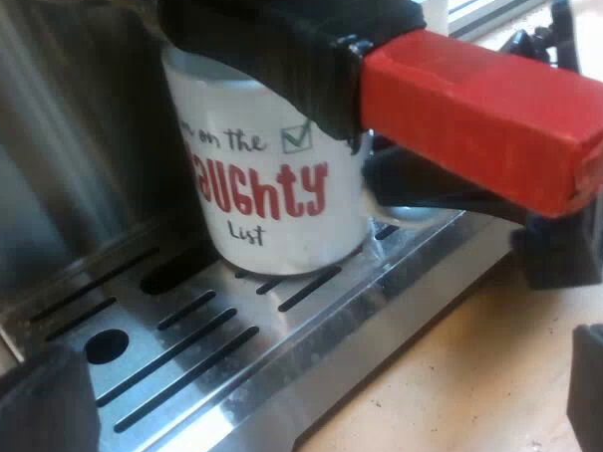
range to the wooden table at x=462, y=383 (cm)	27.9
the point at x=142, y=176 vs the point at x=453, y=40 closest	point at x=453, y=40
the point at x=315, y=168 depth value (cm)	23.1
the point at x=35, y=297 range from camera (cm)	27.7
range delta the point at x=519, y=326 minus the point at x=497, y=140 (cm)	20.1
the point at x=510, y=66 distance to camera (cm)	10.9
Euclidean distance the wooden table at x=462, y=383 to the point at x=142, y=176 (cm)	18.1
